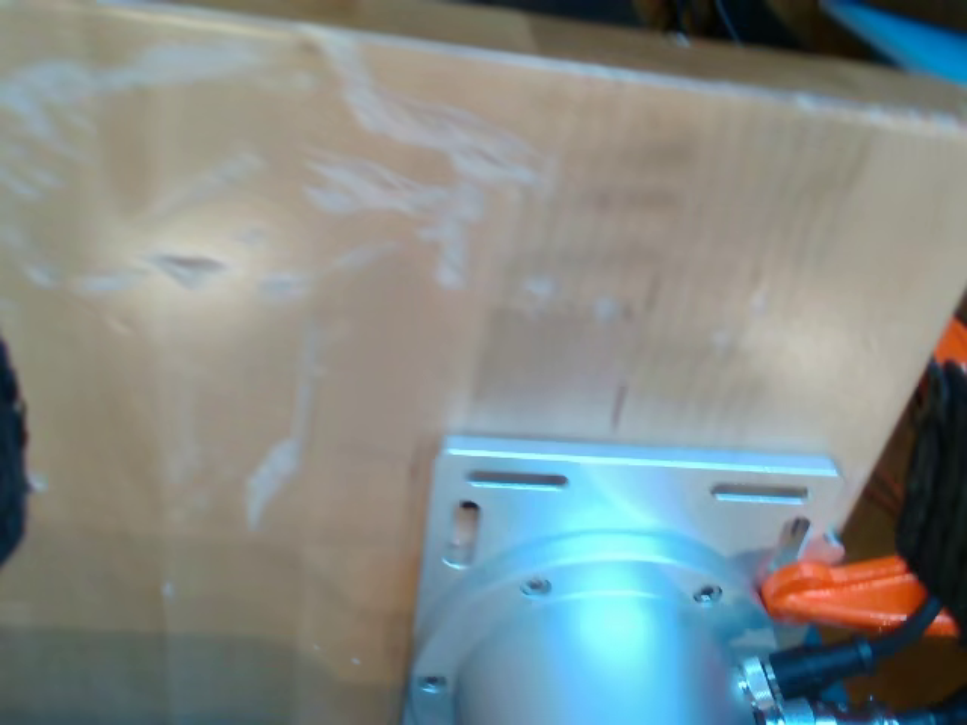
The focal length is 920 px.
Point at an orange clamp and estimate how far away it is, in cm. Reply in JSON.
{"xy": [846, 580], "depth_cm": 29.6}
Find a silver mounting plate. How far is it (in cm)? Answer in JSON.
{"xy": [635, 500], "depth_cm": 28.1}
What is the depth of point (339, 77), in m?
0.21
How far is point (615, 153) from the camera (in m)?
0.23
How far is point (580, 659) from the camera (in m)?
0.28
